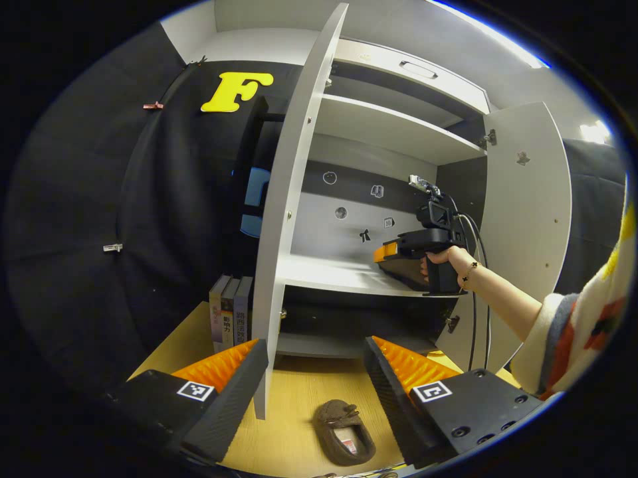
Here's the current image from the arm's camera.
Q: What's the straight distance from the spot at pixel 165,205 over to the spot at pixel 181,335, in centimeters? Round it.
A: 60 cm or so.
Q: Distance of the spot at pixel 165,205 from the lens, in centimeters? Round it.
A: Looks like 72 cm.
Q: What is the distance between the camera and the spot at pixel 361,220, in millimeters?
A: 689 mm from the camera.
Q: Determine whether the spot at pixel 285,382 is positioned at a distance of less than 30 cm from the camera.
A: no
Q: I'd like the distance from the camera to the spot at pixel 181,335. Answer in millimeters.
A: Around 486 mm.
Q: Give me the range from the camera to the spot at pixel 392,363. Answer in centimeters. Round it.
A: It's roughly 10 cm from the lens.
